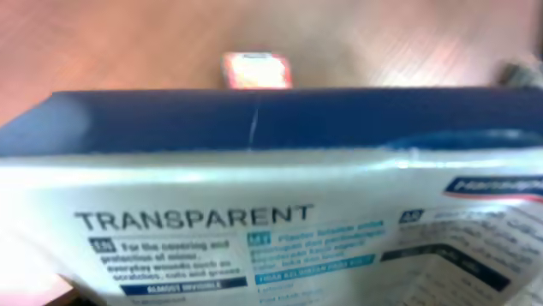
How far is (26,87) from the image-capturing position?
22.5 cm

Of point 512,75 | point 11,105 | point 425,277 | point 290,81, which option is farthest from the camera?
point 512,75

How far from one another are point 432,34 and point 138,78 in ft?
1.242

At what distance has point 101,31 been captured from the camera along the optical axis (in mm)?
241

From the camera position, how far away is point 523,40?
0.456 meters

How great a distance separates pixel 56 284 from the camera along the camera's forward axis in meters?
0.239

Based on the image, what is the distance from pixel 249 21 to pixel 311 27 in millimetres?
72

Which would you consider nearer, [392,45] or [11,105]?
[11,105]

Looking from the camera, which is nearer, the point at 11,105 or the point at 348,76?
the point at 11,105

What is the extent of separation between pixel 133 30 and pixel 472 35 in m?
0.459

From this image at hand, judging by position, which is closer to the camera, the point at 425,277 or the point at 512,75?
the point at 425,277

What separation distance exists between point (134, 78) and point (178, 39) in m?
0.056

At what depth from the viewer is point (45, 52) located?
0.228 meters

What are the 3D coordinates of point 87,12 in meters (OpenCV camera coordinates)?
(-0.157, -0.120, 0.237)

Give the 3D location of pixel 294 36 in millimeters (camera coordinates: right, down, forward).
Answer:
(25, -129, 306)

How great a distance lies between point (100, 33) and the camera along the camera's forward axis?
0.791ft

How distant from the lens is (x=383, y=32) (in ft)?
1.146

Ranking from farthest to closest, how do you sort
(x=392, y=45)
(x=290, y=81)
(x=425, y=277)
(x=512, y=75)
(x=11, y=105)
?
(x=512, y=75), (x=392, y=45), (x=290, y=81), (x=11, y=105), (x=425, y=277)

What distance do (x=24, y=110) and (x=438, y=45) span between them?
0.477m

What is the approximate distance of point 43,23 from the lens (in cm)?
22.6

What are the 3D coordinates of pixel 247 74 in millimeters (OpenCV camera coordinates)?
(-22, -73, 259)

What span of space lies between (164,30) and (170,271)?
0.260 meters

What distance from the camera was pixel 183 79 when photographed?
0.267m
